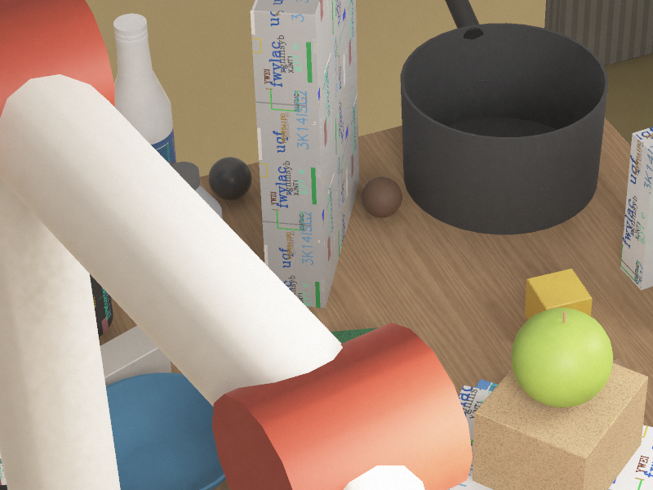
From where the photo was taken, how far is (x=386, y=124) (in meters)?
3.28

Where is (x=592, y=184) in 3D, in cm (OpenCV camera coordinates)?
(25.9, -5.8, 189.7)

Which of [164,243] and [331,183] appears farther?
[331,183]

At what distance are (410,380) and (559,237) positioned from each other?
35.57 inches

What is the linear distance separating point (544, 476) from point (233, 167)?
552mm

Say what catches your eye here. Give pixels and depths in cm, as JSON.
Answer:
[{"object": "box", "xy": [558, 436], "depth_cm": 146.1}]

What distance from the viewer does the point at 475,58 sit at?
1.97 meters

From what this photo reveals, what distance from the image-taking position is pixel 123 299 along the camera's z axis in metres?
1.02

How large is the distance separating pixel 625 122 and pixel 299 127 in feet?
5.53

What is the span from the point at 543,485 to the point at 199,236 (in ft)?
1.84

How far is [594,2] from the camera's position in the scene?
10.835ft

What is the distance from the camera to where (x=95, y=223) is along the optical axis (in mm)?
1016

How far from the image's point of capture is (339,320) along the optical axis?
70.03 inches

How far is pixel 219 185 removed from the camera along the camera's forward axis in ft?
6.23

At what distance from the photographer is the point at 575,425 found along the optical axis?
1.47m

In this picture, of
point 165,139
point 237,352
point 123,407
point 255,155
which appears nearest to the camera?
point 237,352

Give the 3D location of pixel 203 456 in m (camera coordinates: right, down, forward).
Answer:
(-0.104, 0.178, 1.640)

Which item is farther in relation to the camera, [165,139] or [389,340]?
[165,139]
